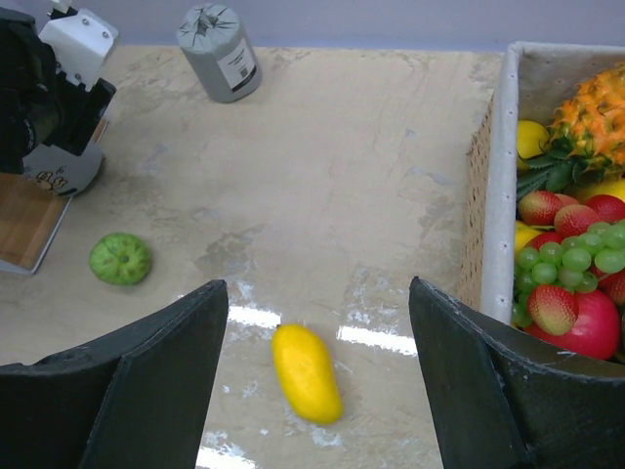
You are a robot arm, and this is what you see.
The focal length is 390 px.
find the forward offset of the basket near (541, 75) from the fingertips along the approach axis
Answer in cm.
32.6

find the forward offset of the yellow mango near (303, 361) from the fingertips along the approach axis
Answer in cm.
8.8

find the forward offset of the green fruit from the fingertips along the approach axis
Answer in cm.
22.4

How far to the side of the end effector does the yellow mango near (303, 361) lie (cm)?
left 1.8

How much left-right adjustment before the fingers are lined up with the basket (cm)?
right 24.5

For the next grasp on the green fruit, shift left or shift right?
left

